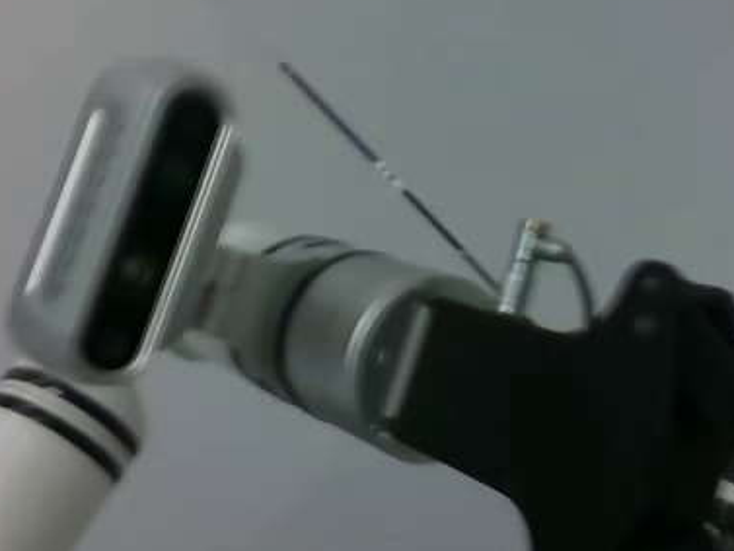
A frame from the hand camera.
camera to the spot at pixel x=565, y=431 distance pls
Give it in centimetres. roughly 30.1 cm
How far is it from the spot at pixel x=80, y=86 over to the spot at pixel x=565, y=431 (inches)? roughly 18.5 in
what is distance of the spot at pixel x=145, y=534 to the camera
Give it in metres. roughly 0.751 m
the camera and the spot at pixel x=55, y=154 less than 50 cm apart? nope
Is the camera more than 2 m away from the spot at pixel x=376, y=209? nope
